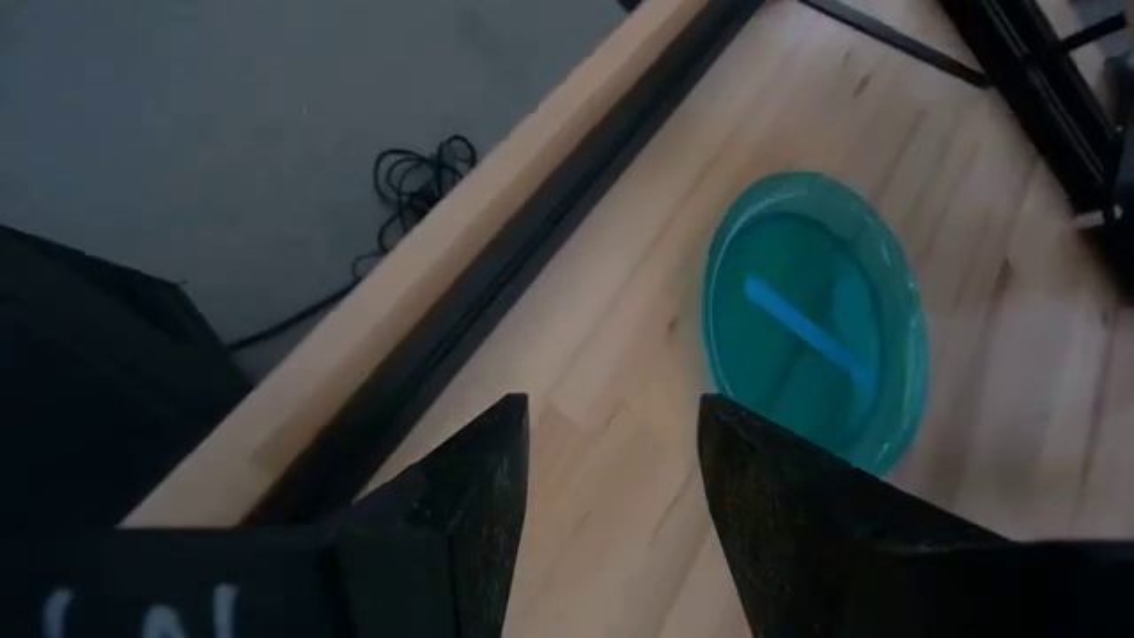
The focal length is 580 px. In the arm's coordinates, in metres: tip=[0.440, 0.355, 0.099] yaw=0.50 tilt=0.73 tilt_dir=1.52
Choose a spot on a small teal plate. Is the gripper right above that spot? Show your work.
Small teal plate: at (815, 319)
Spot straight below the gripper: (478, 447)
Offset right in the picture ≈ 0.176 m
Offset up in the picture ≈ 0.066 m
Picture right, in the arm's axes = (cos(yaw), sin(yaw)) = (cos(0.50), sin(0.50)) = (0.878, 0.479)
Picture up, in the arm's axes = (-sin(yaw), cos(yaw)) = (-0.479, 0.878)
Move = offset right × picture right + offset up × picture up = 0.176 × (0.878, 0.479) + 0.066 × (-0.479, 0.878) = (0.123, 0.142) m
New position = tip + move = (0.440, 0.355) + (0.123, 0.142) = (0.563, 0.497) m
Length of the move = √(0.123² + 0.142²) = 0.188 m
Lined up (within 0.02 m)? 0.188 ≥ 0.02, so no
